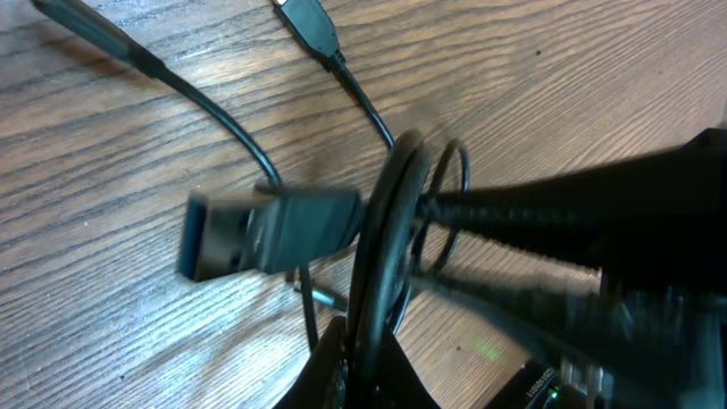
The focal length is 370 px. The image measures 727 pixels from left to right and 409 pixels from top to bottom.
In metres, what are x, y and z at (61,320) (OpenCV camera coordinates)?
(-0.114, 0.044, 0.138)

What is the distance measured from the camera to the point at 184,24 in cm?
13.6

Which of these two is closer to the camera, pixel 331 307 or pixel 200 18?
pixel 200 18

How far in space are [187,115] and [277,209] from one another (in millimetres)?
70

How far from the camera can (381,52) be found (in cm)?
18.8

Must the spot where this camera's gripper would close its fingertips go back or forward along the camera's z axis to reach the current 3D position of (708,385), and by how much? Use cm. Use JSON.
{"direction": "back", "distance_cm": 1.7}

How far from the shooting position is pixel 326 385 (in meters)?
0.060

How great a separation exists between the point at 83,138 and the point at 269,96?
2.76 inches

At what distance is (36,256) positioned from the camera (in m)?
0.128

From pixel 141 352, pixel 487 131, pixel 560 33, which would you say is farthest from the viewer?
pixel 560 33

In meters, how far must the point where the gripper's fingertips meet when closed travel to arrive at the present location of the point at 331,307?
0.121

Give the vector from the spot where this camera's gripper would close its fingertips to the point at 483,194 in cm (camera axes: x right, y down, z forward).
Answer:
(3.8, -3.7, 2.0)

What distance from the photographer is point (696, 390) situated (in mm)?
77

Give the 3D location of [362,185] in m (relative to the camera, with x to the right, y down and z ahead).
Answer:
(-0.001, -0.011, 0.204)

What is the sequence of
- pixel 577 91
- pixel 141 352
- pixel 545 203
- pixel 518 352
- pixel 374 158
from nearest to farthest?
pixel 545 203 → pixel 141 352 → pixel 374 158 → pixel 577 91 → pixel 518 352

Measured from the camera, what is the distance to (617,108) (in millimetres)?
362

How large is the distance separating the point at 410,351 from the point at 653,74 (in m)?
0.389

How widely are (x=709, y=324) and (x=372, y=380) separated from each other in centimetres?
8.0

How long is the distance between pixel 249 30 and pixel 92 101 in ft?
0.208

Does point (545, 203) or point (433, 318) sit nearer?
point (545, 203)

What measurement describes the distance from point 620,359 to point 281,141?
145mm

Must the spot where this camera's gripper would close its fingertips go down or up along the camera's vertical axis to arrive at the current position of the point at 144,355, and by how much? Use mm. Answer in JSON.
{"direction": "down", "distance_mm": 31}

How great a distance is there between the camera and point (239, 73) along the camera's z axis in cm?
15.1

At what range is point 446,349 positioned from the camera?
29.4 cm

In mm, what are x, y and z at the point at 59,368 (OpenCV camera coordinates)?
(-118, 63, 141)

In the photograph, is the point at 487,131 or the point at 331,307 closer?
the point at 331,307

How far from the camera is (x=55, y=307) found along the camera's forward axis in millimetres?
135
